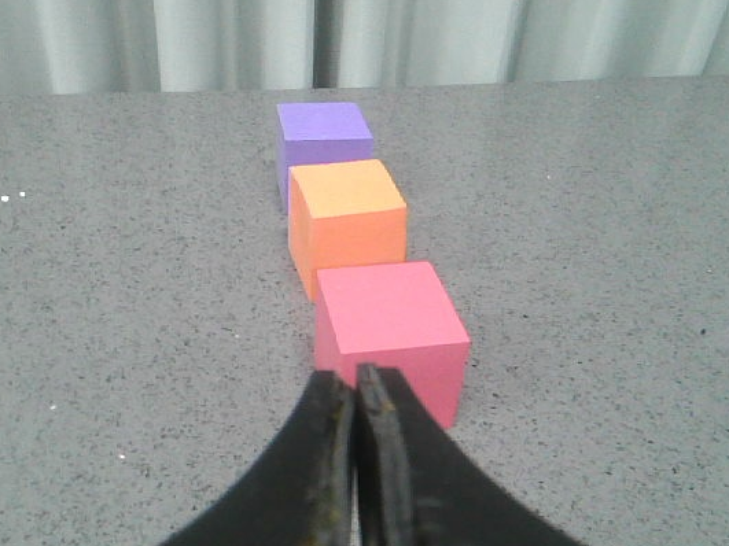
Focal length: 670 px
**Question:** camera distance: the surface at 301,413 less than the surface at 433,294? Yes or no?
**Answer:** Yes.

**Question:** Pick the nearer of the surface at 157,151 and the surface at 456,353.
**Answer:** The surface at 456,353.

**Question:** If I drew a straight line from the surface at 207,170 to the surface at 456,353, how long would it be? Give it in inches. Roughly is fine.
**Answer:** 12 inches.

